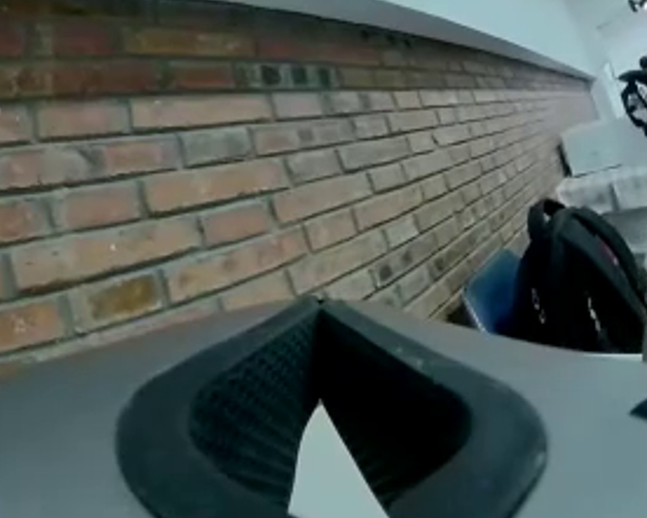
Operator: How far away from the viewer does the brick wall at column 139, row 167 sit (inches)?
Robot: The brick wall at column 139, row 167 sits about 16.7in away.
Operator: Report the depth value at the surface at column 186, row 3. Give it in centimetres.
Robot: The camera is 44.0cm from the surface at column 186, row 3.
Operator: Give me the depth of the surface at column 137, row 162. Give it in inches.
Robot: It's 16.6in away.
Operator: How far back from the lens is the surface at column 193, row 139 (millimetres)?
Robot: Depth: 470mm.
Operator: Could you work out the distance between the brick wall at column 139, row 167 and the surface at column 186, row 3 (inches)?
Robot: Somewhere around 11.4in.
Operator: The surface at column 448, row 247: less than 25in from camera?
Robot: no
